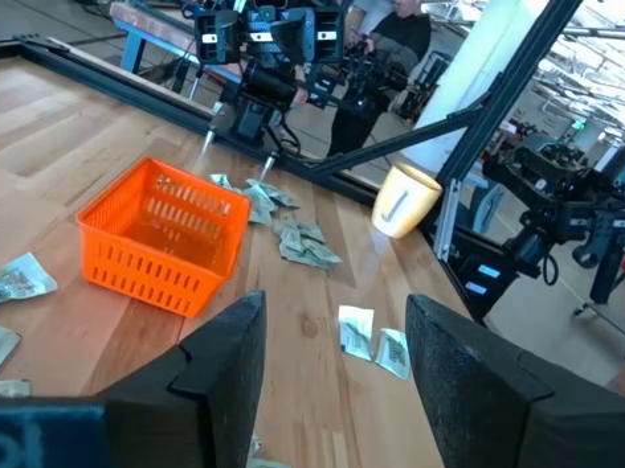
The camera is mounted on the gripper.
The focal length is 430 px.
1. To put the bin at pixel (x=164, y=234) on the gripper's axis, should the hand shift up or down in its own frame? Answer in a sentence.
To aim directly at the bin at pixel (x=164, y=234), the end effector must shift, in its own frame, down.
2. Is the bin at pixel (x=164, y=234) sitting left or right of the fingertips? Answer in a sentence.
With the gripper as reference, the bin sits to the left.
